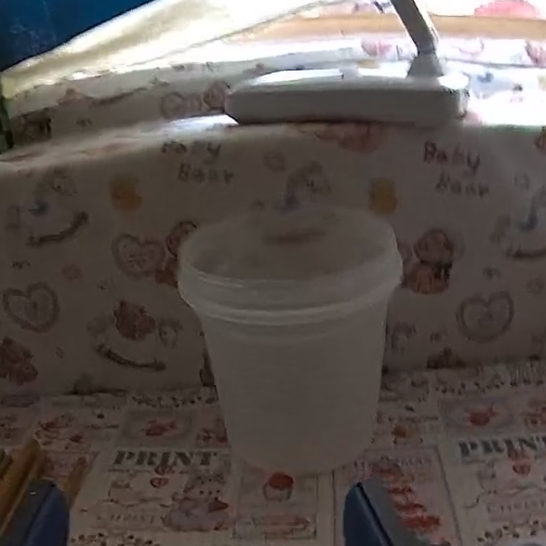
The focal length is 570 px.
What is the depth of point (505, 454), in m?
0.248
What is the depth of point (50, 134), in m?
0.382
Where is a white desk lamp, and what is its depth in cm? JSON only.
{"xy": [426, 95], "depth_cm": 24.1}
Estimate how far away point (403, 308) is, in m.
0.305
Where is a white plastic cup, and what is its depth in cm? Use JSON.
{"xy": [291, 292], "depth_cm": 20.7}
